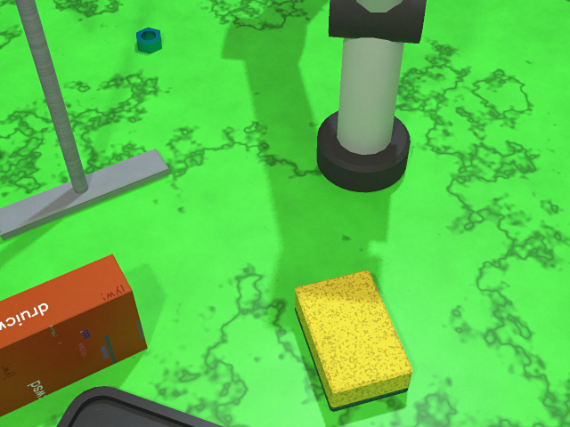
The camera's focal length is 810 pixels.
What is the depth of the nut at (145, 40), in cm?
87.8
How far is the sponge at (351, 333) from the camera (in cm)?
62.8
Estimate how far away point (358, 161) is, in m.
0.724
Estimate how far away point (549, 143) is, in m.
0.786
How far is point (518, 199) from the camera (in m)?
0.741
